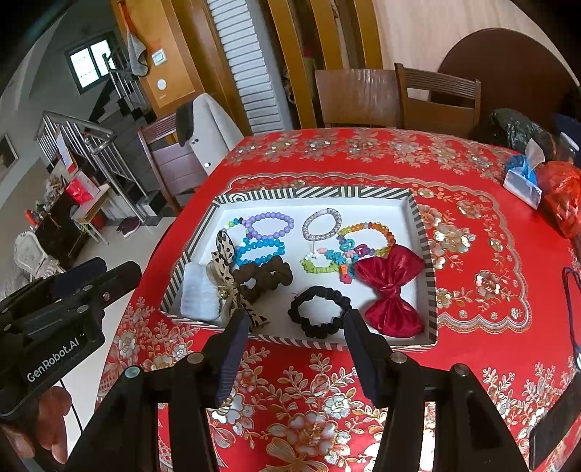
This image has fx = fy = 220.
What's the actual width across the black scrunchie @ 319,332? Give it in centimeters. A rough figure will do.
Approximately 6 centimeters.
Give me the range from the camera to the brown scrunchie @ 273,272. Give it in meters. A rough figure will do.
Approximately 0.28 meters.
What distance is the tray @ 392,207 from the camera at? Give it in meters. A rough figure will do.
Approximately 0.32 meters.
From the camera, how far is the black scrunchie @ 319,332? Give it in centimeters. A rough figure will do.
Approximately 23 centimeters.
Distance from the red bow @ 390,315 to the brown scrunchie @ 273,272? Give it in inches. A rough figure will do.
Approximately 6 inches.
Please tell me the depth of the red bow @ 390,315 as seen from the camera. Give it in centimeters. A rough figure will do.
Approximately 21 centimeters.
